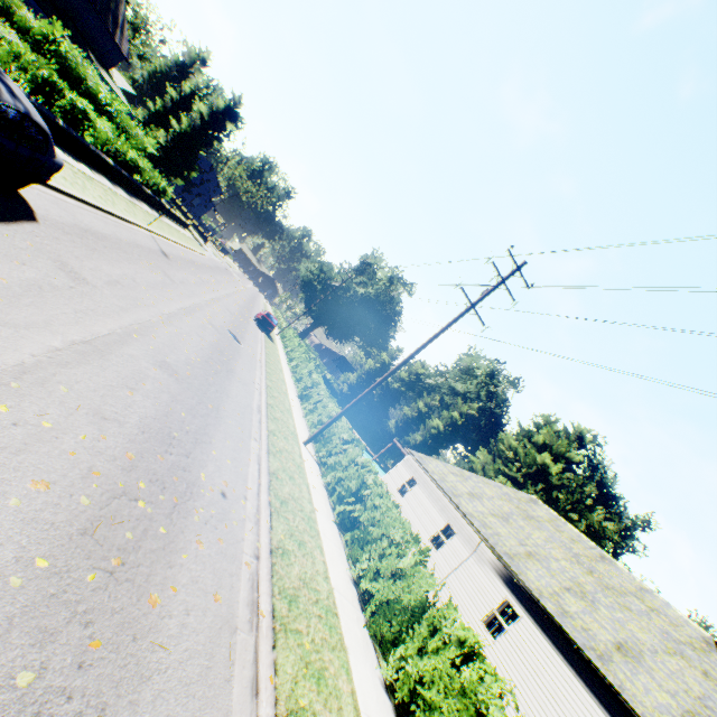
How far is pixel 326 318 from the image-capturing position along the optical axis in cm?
6544

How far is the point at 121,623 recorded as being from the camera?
10.6 feet

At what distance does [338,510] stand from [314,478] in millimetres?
1397

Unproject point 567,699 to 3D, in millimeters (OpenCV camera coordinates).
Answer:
(6793, 11092, 11656)

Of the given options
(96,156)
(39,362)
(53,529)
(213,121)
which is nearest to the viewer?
(53,529)

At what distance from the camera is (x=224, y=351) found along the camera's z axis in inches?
561

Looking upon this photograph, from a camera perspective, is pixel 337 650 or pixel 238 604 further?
pixel 337 650

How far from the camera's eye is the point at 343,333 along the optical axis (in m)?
65.5

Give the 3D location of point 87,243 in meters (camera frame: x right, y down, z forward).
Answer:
(-7.09, -3.01, 9.40)

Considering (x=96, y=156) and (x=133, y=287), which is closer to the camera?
(x=133, y=287)

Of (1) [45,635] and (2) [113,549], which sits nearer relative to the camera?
(1) [45,635]

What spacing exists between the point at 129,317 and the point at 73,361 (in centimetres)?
331

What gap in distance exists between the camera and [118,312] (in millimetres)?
7969

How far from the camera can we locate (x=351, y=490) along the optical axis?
11.5 metres

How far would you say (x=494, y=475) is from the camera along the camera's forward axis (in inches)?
1965

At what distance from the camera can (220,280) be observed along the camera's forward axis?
32031 millimetres

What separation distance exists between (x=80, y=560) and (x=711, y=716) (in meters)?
17.7

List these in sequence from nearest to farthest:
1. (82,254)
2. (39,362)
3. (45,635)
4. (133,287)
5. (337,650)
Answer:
1. (45,635)
2. (39,362)
3. (337,650)
4. (82,254)
5. (133,287)

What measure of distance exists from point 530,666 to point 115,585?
50.9 feet

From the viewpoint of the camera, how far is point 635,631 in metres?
13.6

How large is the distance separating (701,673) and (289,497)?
15871 millimetres

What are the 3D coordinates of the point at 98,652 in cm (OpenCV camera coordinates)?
(-211, 239, 291)

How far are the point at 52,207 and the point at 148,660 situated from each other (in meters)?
10.5
